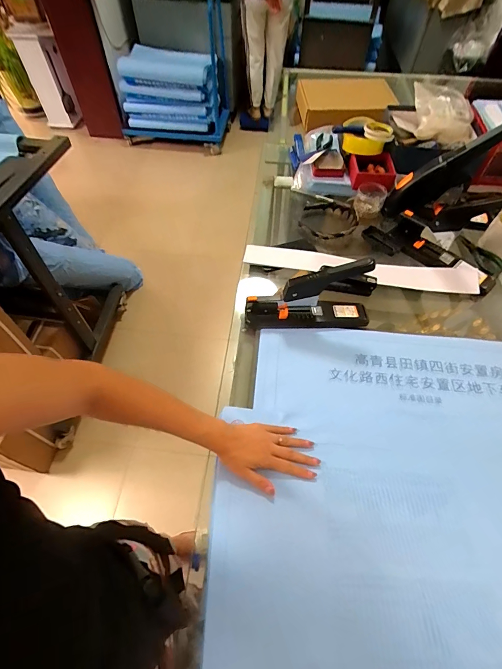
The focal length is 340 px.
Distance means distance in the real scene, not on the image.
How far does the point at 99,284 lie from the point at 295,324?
1410mm

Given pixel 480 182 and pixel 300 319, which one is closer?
pixel 300 319

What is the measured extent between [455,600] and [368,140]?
1.133m

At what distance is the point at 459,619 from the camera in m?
0.460

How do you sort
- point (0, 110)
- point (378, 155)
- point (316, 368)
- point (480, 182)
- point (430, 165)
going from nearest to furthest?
1. point (316, 368)
2. point (430, 165)
3. point (378, 155)
4. point (480, 182)
5. point (0, 110)

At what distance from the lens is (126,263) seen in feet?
6.682

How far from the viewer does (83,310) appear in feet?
5.218

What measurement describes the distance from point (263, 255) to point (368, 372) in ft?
1.401

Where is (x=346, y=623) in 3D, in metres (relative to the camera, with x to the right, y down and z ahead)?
(0.131, 0.393, 0.464)

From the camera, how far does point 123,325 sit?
1992 millimetres

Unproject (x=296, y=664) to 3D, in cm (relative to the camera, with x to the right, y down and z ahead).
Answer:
(6.1, 43.9, 45.3)

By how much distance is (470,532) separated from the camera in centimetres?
54.9

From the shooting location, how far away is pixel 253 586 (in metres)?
0.501

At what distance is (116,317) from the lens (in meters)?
1.927

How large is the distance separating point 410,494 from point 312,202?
877mm

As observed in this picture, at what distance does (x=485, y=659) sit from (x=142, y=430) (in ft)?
4.568

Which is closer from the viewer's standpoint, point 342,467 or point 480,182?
point 342,467

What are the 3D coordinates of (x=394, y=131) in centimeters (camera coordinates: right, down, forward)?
(45.5, -64.2, 107.8)

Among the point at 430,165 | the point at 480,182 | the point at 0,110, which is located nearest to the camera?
the point at 430,165

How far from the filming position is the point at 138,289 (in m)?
2.087

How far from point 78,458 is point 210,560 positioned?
1.257m

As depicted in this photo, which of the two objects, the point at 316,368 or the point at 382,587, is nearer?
the point at 382,587

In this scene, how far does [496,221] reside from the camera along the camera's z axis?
3.009 ft
